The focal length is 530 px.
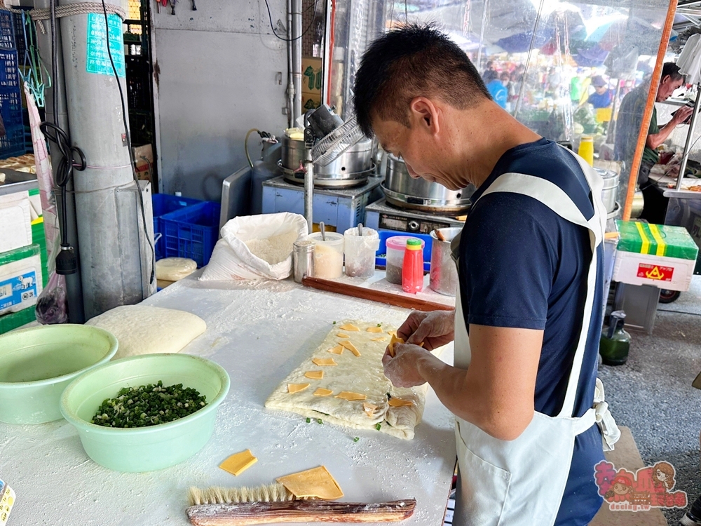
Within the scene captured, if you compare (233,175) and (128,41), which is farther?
(128,41)

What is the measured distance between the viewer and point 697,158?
6.26 metres

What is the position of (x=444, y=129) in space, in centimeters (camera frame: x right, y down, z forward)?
(19, -27, 106)

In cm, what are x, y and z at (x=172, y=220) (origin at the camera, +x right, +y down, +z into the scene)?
(-126, -30, 378)

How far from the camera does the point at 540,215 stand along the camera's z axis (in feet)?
2.97

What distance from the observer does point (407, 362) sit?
1.29 meters

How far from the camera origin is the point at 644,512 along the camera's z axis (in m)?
2.44

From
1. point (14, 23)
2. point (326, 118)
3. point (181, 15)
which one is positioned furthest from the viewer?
point (181, 15)

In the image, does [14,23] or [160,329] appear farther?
[14,23]

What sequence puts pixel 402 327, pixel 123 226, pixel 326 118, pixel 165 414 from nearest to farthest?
pixel 165 414
pixel 402 327
pixel 123 226
pixel 326 118

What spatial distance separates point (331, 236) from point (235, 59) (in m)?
3.00

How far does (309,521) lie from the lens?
108cm

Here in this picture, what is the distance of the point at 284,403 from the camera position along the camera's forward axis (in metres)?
1.43

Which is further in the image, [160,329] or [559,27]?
[559,27]

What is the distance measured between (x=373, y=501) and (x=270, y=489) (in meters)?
0.22

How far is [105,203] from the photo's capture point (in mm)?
1960

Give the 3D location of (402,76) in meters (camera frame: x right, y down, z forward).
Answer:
(0.10, -0.37, 1.07)

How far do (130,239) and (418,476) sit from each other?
1.41 meters

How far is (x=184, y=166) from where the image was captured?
5191 millimetres

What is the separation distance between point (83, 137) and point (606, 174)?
117 inches

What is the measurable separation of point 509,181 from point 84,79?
157 centimetres

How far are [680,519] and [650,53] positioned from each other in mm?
2802

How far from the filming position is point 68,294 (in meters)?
2.06
